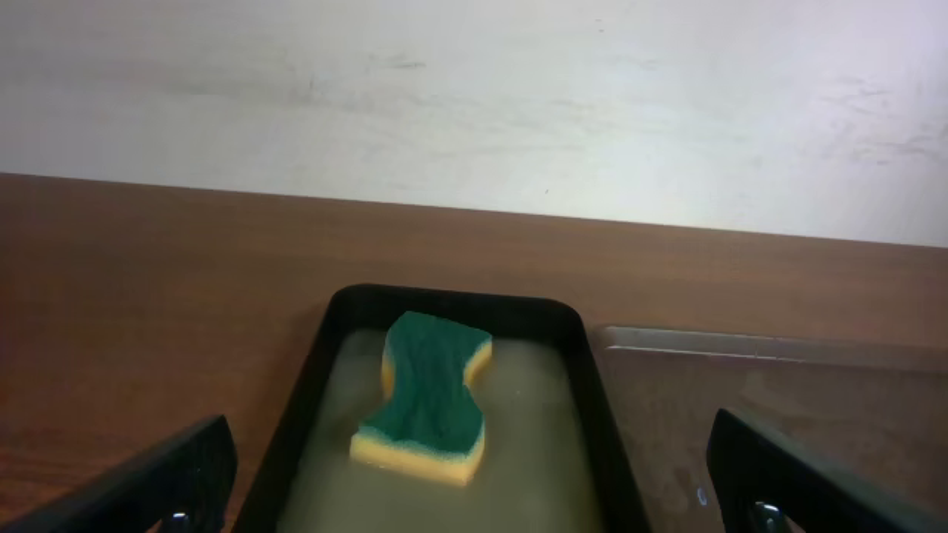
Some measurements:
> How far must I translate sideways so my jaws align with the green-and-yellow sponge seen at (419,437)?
Left by 3.0 cm.
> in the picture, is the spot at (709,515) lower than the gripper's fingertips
Yes.
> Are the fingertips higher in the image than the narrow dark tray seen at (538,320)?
No.
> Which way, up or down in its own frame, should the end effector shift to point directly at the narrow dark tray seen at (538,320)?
Down.
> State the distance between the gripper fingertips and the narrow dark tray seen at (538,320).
28.6 cm.
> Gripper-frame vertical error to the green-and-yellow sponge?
Down by 12.5 cm.
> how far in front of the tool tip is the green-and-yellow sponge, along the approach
12.2 cm.
